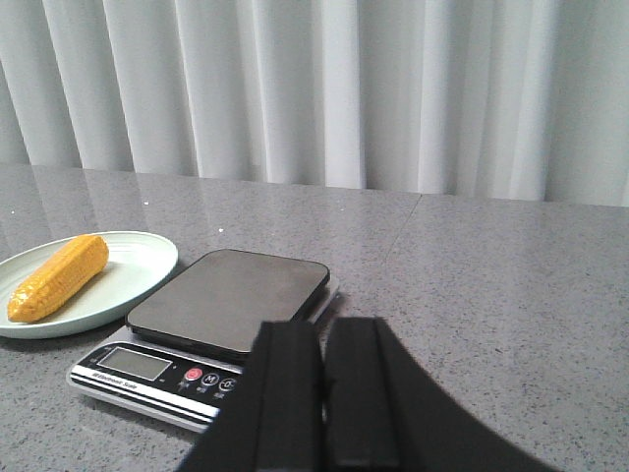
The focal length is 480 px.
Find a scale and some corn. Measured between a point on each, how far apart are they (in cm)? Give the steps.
Scale: pixel (169, 368), depth: about 36.1 cm
Corn: pixel (49, 287), depth: about 45.5 cm
Difference across the image: about 14.7 cm
Depth difference = 45.5 - 36.1 = 9.4 cm
Total distance = sqrt(difference across the image^2 + depth difference^2) = sqrt(14.7^2 + 9.4^2) = 17.4 cm
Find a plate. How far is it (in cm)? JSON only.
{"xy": [142, 258], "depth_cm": 55.1}
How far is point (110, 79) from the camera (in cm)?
90.9
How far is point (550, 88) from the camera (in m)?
0.622
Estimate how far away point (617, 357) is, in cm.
37.5
